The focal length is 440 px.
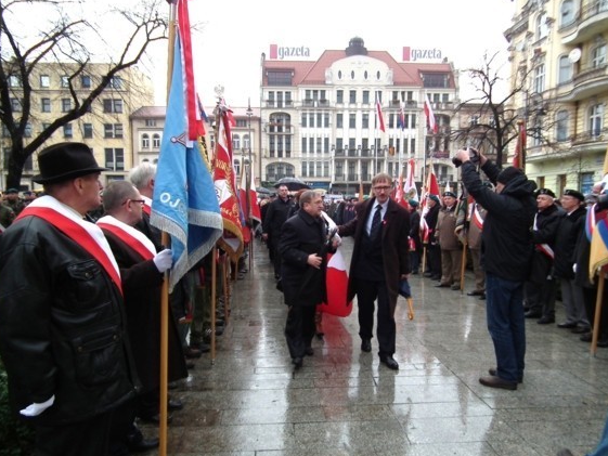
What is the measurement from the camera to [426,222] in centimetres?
1147

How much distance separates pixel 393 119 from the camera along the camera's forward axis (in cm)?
6436

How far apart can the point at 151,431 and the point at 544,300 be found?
251 inches

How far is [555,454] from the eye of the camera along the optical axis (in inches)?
127

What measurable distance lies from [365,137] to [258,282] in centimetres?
5791

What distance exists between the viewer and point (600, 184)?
19.4 ft

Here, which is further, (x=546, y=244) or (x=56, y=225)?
(x=546, y=244)

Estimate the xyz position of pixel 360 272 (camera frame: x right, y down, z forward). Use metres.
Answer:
(0.67, 0.53, 5.23)

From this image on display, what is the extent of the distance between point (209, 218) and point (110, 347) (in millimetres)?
1406

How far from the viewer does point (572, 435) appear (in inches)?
137

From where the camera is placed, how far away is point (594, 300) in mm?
6304

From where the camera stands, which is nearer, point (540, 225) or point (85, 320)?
point (85, 320)

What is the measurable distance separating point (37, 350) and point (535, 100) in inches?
1412

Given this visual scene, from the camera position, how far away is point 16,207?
12.3 m

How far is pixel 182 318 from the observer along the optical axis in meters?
4.57

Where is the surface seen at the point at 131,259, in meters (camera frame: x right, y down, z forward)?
(-1.17, 0.21, 3.00)

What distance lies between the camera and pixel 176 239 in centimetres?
297

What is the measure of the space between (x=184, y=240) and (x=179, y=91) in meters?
1.11

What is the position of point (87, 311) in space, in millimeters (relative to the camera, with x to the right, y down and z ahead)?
(-1034, 398, 2106)

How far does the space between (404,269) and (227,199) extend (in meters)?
2.31

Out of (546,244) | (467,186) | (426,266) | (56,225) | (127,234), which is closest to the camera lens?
(56,225)

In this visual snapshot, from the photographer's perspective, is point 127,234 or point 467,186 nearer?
point 127,234

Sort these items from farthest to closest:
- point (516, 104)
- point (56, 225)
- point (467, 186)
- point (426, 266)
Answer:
point (516, 104), point (426, 266), point (467, 186), point (56, 225)
